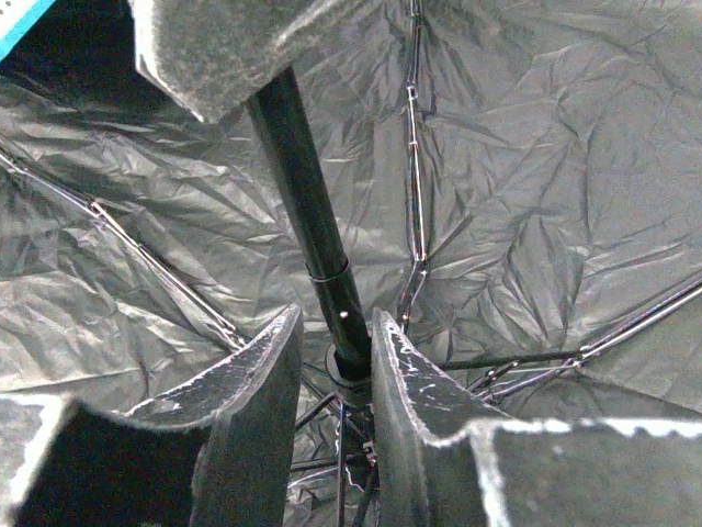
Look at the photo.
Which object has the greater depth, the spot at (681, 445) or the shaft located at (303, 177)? the shaft located at (303, 177)
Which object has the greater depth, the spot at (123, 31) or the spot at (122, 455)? the spot at (123, 31)
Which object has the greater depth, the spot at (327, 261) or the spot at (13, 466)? the spot at (327, 261)
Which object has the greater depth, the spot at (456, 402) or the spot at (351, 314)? the spot at (351, 314)
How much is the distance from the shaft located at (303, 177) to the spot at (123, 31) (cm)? about 32.6 centimetres
